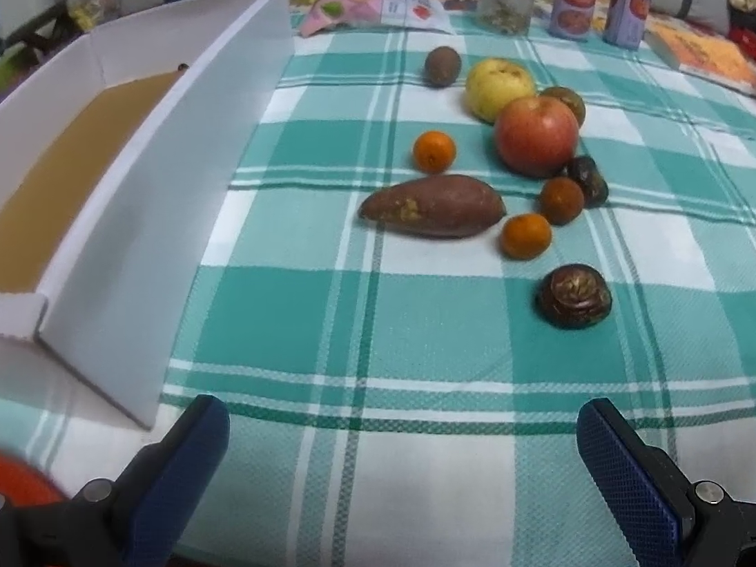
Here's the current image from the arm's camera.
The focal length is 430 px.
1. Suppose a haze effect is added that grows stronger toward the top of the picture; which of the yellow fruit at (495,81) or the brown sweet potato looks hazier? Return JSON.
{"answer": "the yellow fruit"}
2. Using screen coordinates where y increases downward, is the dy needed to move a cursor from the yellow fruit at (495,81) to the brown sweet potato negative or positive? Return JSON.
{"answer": "positive"}
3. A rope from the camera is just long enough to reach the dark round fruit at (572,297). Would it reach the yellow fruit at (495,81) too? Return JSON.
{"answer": "no"}
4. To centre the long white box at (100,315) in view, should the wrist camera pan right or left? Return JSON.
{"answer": "left"}
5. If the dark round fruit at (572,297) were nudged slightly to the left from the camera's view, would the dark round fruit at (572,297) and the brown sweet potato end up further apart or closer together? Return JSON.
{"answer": "closer together"}
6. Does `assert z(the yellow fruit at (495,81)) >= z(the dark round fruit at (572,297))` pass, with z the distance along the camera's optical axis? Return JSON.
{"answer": "yes"}
